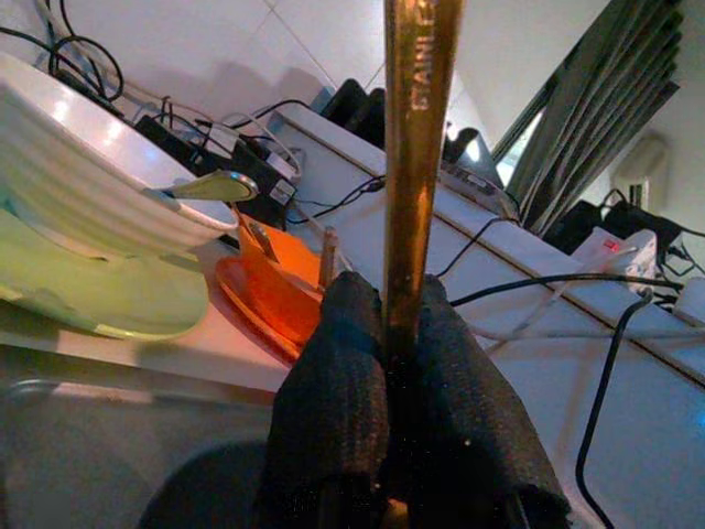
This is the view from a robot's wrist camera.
Q: distance between the surface at (481, 217) and the golden spoon near (415, 166), in cm? Number only. 51.6
Estimate depth: the golden spoon near (415, 166). In cm, please. Number only. 5.9
Let me know the depth of the surface at (659, 389). In cm, please. Number only. 40.9
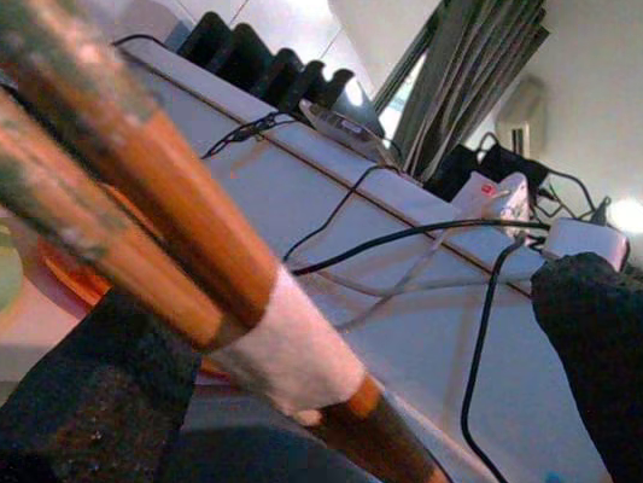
Q: distance between the chopsticks near (176, 225) and the surface at (284, 56), in cm? Number only. 75.5
Estimate depth: the chopsticks near (176, 225). In cm, please. Number only. 5.4
Let me know the depth of the surface at (139, 479). In cm, please. Number only. 6.5
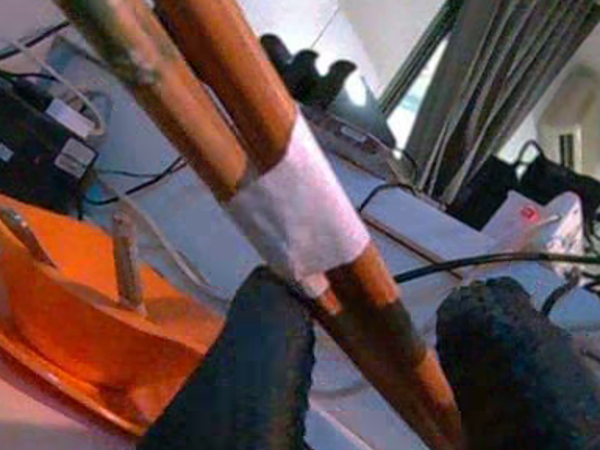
Q: distance between the surface at (577, 286) and the chopsticks near (219, 103), in cm? Number only. 44.2
Estimate depth: the chopsticks near (219, 103). In cm, please. Number only. 7.3
Let me know the depth of the surface at (80, 180). In cm, please. Number only. 70.5
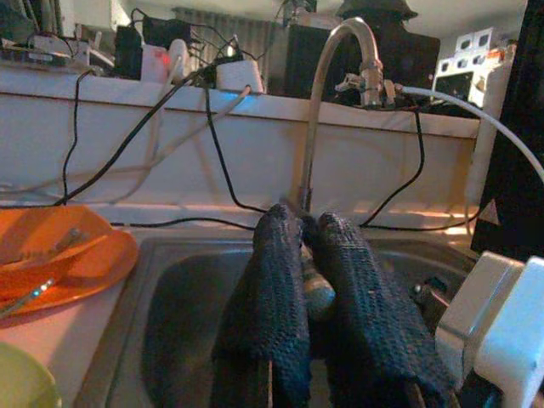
Q: distance between the sink near (178, 297) and the faucet near (317, 95), in cm? Number only. 36.1
Estimate depth: the sink near (178, 297). In cm, please. Number only. 42.2
Let me know the depth of the surface at (425, 94). In cm, please. Number only. 40.6
